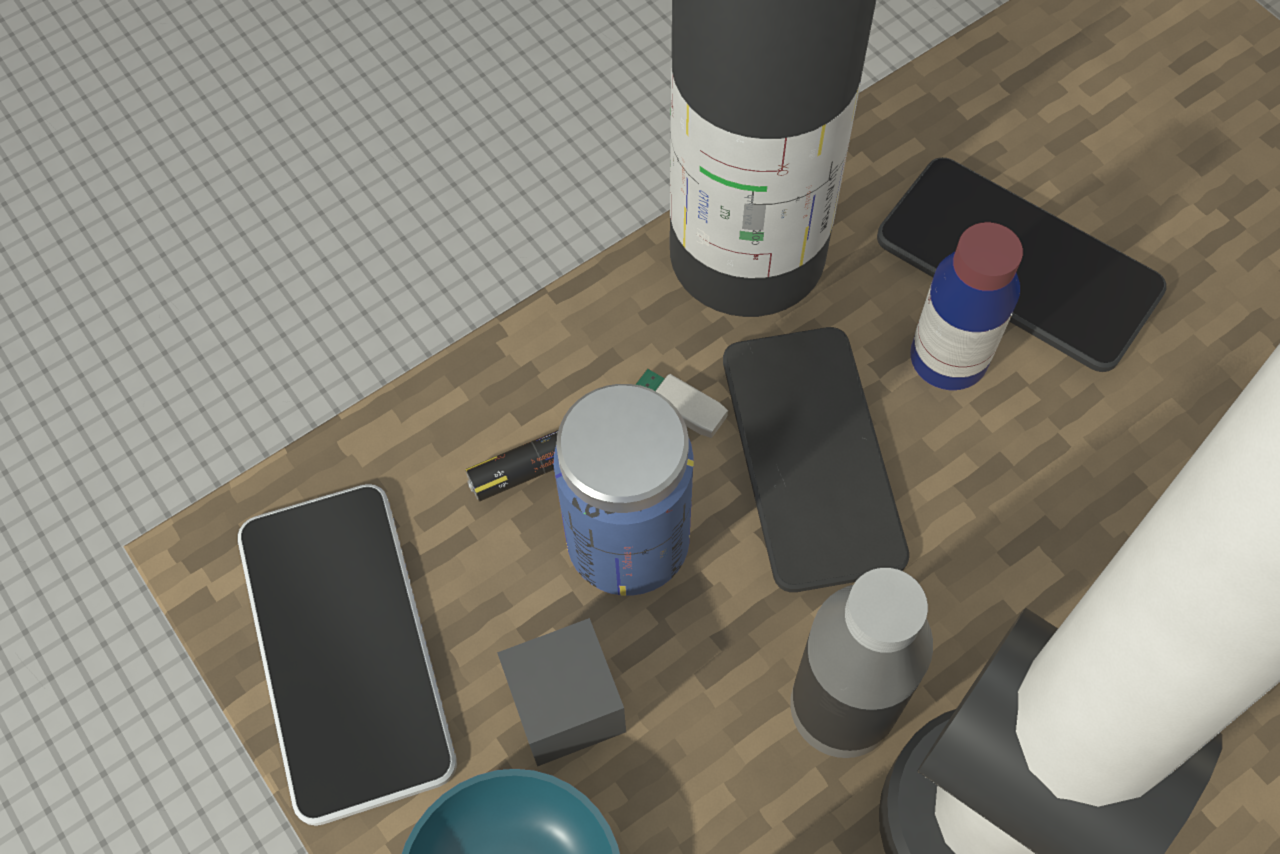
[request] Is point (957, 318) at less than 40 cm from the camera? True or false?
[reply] false
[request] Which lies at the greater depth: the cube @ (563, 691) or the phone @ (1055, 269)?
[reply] the phone
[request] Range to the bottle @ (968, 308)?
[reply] ~66.8 cm
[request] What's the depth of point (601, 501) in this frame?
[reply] ~58.6 cm
